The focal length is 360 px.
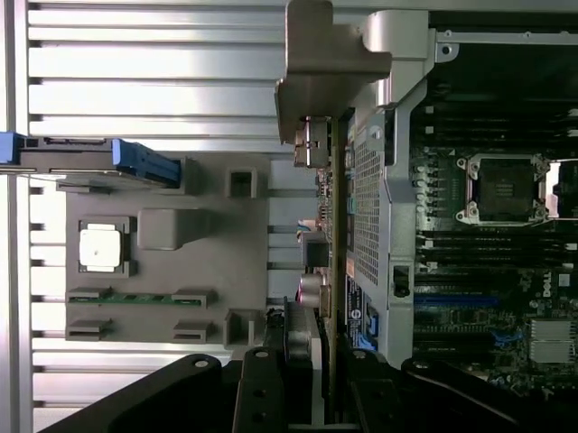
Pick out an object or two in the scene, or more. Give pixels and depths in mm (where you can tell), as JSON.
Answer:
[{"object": "gpu", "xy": [331, 253]}, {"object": "computer case", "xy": [397, 180], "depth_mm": 233}]

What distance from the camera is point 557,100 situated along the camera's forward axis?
35.9cm

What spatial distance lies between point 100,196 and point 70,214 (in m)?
0.04

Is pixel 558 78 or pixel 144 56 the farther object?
pixel 144 56

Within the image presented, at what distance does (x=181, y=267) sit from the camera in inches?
15.14

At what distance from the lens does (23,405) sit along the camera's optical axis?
1.302 ft

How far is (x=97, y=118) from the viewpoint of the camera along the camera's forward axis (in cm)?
38.8

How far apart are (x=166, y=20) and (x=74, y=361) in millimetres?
392

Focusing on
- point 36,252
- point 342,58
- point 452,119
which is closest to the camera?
point 342,58

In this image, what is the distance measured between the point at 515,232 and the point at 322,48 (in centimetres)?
36.8

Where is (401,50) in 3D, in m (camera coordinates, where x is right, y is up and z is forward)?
(0.070, 0.105, 0.218)

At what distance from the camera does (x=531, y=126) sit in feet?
1.20

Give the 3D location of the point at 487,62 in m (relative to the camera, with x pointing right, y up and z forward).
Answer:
(0.145, 0.115, 0.257)

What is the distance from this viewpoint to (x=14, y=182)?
38.9 cm

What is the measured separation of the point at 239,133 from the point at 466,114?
9.39 inches

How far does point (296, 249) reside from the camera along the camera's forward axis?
1.280ft

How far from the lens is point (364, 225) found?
11.56 inches
